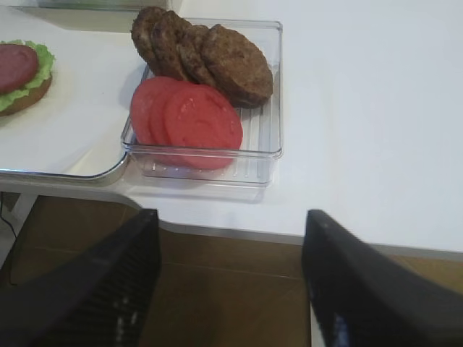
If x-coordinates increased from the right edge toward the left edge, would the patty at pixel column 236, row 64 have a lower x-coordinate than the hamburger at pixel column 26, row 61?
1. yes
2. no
1
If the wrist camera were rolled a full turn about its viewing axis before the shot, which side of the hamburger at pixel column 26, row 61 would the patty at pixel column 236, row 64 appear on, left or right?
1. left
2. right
2
